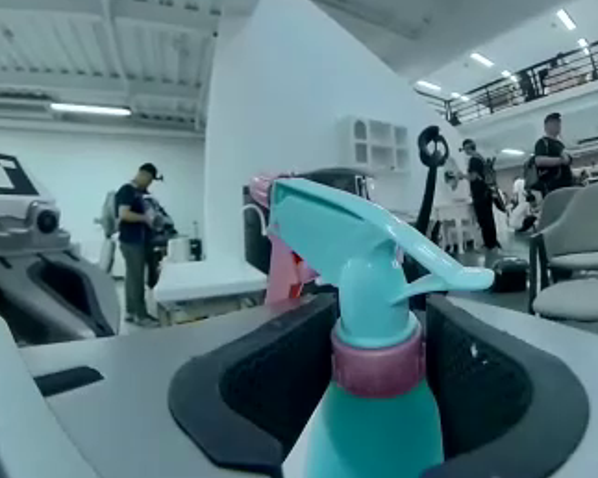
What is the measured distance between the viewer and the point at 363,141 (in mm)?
3057

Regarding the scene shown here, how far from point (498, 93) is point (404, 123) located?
362.3 cm

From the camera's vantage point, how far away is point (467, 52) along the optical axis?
4.96m

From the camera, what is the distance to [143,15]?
6.262 feet

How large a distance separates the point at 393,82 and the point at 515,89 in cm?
359.2

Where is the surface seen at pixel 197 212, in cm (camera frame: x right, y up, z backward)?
(-173.8, 40.5, -486.3)

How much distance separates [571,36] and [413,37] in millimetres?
4386

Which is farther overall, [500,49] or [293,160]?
[500,49]

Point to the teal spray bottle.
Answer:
[363,471]

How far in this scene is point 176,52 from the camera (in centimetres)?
274.9

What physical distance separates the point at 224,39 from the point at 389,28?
5.86 metres

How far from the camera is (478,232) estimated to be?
383.2 cm

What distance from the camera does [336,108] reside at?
10.142ft

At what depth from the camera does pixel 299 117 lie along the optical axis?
2.88 meters

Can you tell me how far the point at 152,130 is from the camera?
14.711ft

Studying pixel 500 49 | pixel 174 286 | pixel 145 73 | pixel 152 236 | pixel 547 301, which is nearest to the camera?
pixel 547 301

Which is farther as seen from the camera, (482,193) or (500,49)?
(500,49)

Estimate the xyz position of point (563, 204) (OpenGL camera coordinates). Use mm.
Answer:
(1073, 78, -826)
